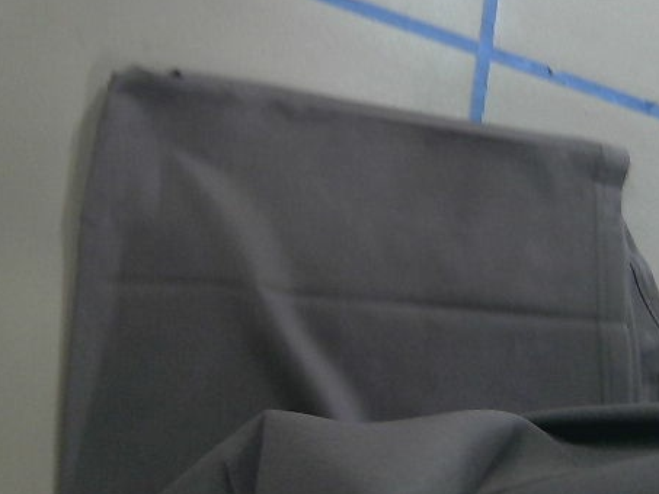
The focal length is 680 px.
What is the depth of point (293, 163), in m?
0.377
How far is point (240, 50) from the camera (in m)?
0.383
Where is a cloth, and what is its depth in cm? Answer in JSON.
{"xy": [293, 250], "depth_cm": 36.7}
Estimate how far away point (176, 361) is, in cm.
33.8
